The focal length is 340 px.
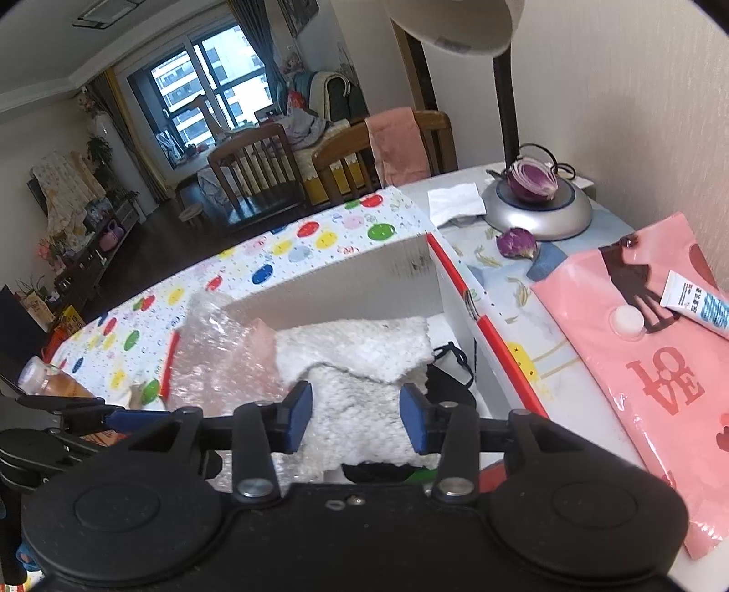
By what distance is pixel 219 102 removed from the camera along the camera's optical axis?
143.07 inches

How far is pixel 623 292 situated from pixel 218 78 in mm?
4866

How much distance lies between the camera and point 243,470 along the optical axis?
0.06m

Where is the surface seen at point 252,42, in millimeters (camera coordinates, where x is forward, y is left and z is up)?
(3137, 1349, 3380)

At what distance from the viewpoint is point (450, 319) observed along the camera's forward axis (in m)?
0.32

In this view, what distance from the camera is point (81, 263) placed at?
94.87 inches

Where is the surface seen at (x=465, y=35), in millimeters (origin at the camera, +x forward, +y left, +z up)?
(221, -96, 250)

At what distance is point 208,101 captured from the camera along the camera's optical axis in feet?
11.71

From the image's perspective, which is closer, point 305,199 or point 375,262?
point 375,262

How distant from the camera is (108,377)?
0.47 m

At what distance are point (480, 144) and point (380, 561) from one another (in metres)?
0.94

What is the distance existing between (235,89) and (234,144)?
308.0 cm

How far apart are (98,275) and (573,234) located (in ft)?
11.81

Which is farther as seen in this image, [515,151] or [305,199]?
[305,199]

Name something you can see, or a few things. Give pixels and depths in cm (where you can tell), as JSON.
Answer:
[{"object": "pink bag", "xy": [661, 377]}, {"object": "white fluffy cloth", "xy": [360, 354], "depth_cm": 24.5}, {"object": "small tube", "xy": [696, 308]}, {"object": "bubble wrap", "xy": [218, 359]}]

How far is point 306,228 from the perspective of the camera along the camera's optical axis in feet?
1.90

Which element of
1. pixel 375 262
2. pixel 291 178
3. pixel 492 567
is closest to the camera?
pixel 492 567

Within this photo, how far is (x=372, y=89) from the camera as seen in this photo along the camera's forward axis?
5.362 ft
